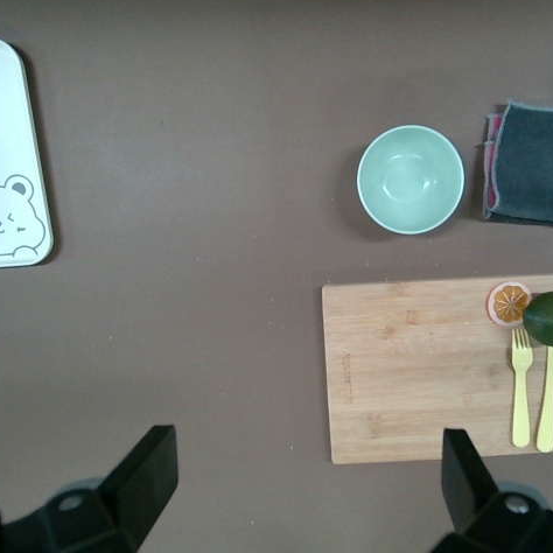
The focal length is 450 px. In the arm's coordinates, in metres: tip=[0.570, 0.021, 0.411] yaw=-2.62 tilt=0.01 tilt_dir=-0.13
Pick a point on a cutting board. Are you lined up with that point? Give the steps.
Cutting board: pixel (434, 366)
Where the gripper would land: (334, 287)
Error right in the image ≈ 0.126 m
Error up in the image ≈ -0.104 m
Image right, in the arm's axes = (cos(yaw), sin(yaw)) = (cos(-2.62), sin(-2.62)) = (-0.867, -0.498)
Image up, in the arm's axes = (-sin(yaw), cos(yaw)) = (0.498, -0.867)
Move = error right × image right + error up × image up = 0.126 × (-0.867, -0.498) + (-0.104) × (0.498, -0.867) = (-0.161, 0.027) m
Goal = tip + move = (0.570, 0.021) + (-0.161, 0.027) = (0.409, 0.048) m
Distance to move = √((-0.161)² + 0.027²) = 0.163 m
Lined up (within 0.02 m)? 0.163 ≥ 0.02, so no
